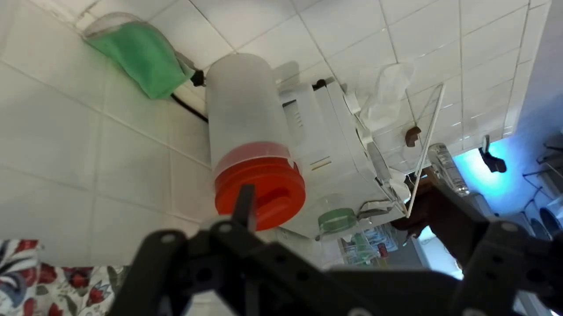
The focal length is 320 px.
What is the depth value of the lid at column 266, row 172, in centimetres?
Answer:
roughly 38.4 centimetres
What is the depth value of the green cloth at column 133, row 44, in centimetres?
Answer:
roughly 42.2 centimetres
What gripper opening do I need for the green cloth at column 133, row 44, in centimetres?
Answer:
roughly 7.2 centimetres
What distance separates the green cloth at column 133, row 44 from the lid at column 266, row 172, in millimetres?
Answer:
roughly 245 millimetres
